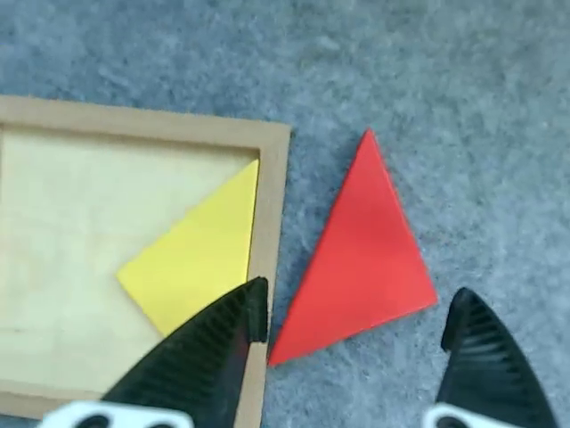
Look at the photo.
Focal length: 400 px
pixel column 455, row 80 depth from viewpoint = 151 mm
pixel column 163, row 201 depth estimate = 155 mm
sensor-to-pixel column 457, row 342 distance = 93 mm
distance from pixel column 163, row 201 to pixel column 457, row 342 = 113 mm
line length pixel column 320, row 361 to pixel column 307, row 86 = 107 mm
